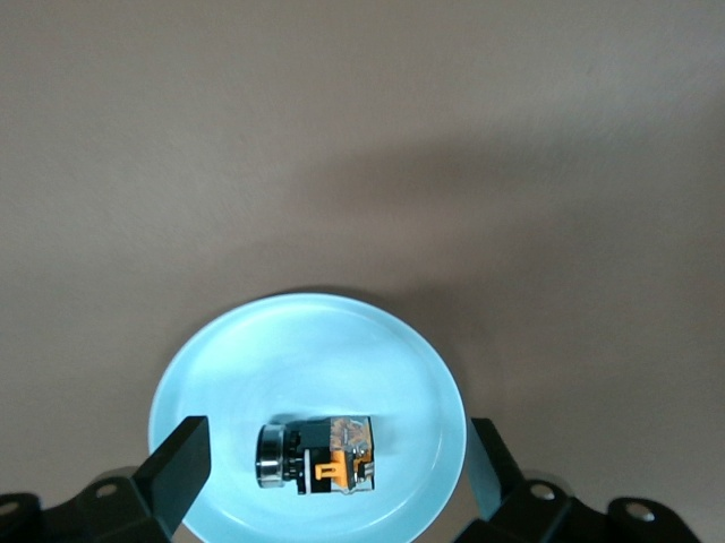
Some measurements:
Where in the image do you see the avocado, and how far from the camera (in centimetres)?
I can't spot any avocado.

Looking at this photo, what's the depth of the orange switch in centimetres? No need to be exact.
It's 24 centimetres away.

